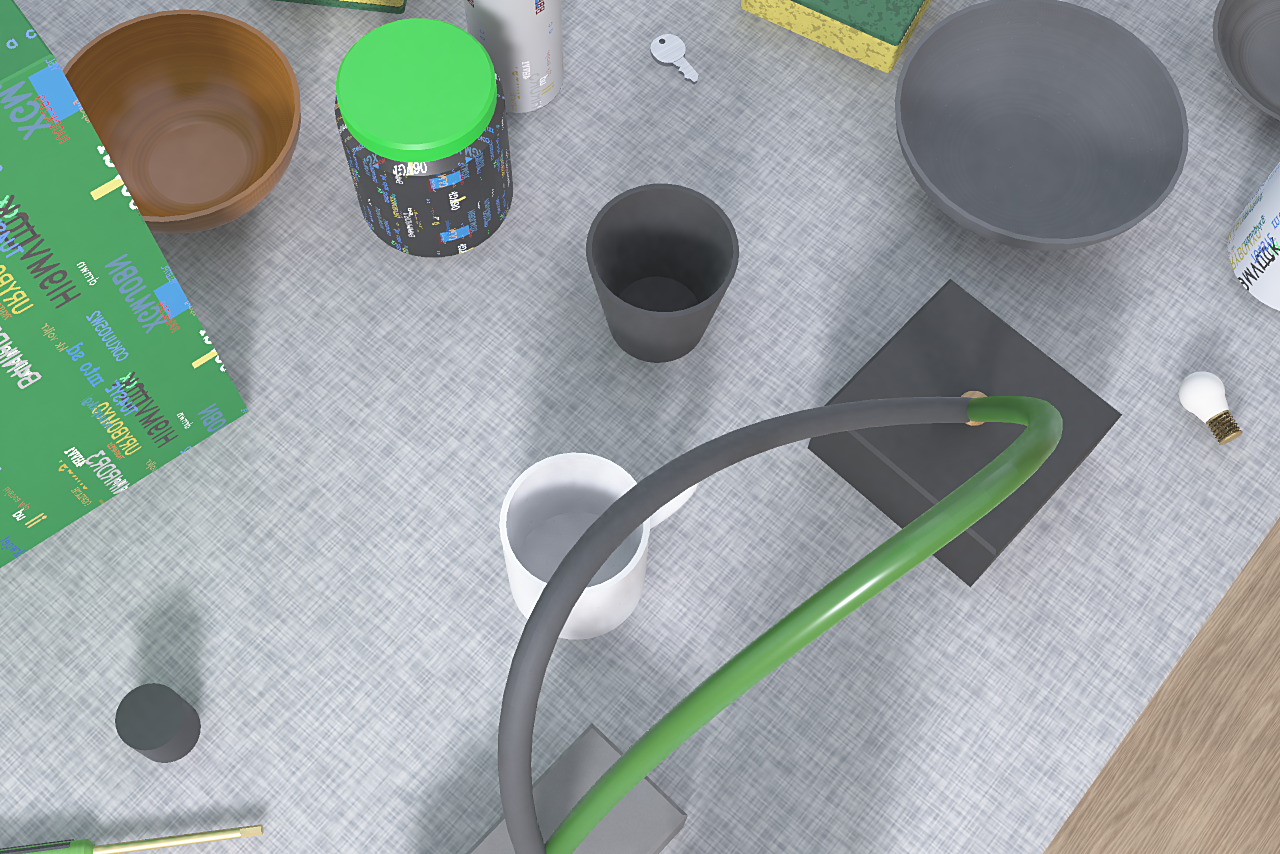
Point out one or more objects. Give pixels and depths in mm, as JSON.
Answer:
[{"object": "bulb", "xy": [1209, 404], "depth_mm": 782}, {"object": "cup", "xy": [661, 268], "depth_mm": 814}]

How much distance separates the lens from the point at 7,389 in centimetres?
63.5

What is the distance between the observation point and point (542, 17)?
2.591 feet

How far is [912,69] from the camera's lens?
0.835 m

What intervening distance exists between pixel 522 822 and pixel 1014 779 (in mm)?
268

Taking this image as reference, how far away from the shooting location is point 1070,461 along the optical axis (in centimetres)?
72.7

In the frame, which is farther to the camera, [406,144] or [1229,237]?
[1229,237]

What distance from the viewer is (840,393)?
2.422 ft

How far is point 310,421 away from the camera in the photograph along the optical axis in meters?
0.785

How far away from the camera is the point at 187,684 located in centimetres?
72.9

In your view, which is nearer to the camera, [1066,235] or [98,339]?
[98,339]

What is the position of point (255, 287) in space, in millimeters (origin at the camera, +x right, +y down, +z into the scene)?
(-213, -77, 816)

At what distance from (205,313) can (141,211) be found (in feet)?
0.231

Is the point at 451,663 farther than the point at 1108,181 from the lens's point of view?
No

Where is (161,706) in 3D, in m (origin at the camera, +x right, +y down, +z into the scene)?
(-0.225, 0.131, 0.692)

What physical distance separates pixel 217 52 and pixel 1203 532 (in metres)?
0.604

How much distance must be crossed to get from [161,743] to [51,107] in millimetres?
307

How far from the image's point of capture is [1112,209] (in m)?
0.831
